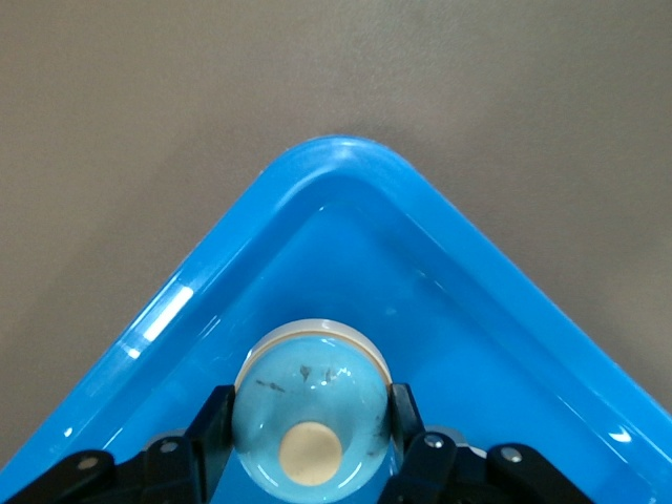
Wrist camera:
- Tell me the distance between the bell seen at (313, 404) and the tray seen at (347, 159). [meters] Reply in plain English.
- Straight-line distance, the bell seen at (313, 404) to the tray seen at (347, 159): 0.086 metres.
- How far does the bell seen at (313, 404) lie from the point of view of this shot? [meters] Use a full sentence.
- From the viewpoint of this photo, the bell seen at (313, 404) is 0.130 metres away.
- So how far away from us is the tray seen at (347, 159) in this picture? [meters] Use a full sentence.
- The tray seen at (347, 159) is at a depth of 0.149 metres.
- Not the pixel distance, the real one: how far is the surface at (258, 235) from the surface at (149, 214)? [meters] Use a full sentence.
- In the real scene, the surface at (258, 235) and the surface at (149, 214) are separated by 0.065 metres, point to point.
- Which has the larger depth value, the surface at (80, 371) or the surface at (258, 235)? Use a full sentence.
- Measured from the camera, the farther of the surface at (80, 371) and the surface at (258, 235) is the surface at (80, 371).
